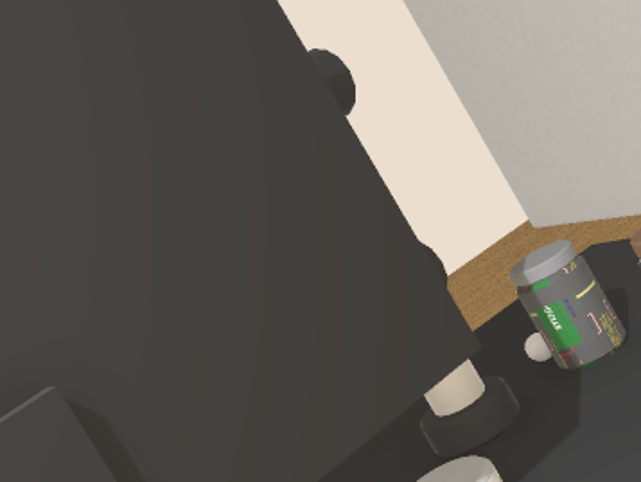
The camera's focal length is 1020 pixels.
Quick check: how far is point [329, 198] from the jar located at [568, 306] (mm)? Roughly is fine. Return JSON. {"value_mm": 372}
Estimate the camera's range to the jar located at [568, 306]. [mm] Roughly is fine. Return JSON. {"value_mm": 952}
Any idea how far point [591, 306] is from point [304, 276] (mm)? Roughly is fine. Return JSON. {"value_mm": 404}
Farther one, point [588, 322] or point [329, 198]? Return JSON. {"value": "point [588, 322]"}
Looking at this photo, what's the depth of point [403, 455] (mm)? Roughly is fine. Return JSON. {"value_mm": 1017}
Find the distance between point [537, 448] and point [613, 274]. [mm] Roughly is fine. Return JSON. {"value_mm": 397}
